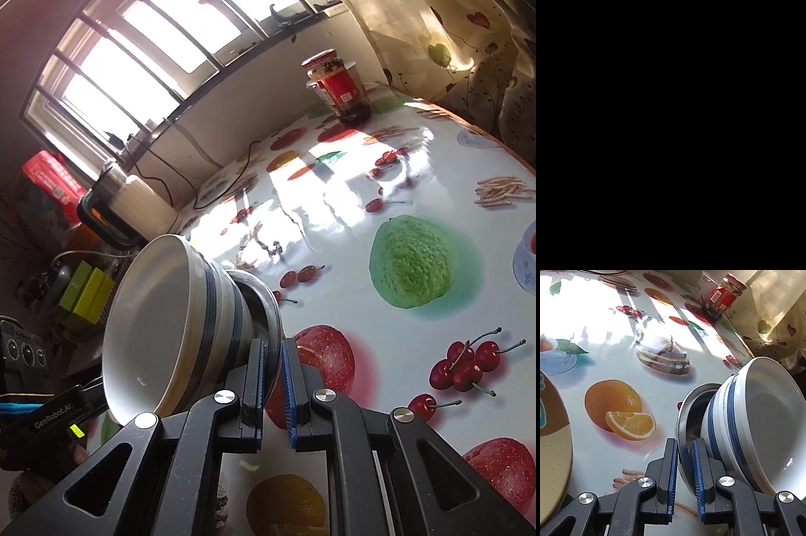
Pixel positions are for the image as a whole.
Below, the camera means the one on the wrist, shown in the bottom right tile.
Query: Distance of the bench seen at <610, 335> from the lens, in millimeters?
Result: 249 millimeters
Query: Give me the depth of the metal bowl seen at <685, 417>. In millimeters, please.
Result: 123 millimeters
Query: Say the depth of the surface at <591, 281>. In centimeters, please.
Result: 30.0 centimeters
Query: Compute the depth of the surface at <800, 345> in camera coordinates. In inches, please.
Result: 24.4 inches
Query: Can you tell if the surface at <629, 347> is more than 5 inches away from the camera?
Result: Yep
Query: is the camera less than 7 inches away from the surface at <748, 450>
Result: Yep
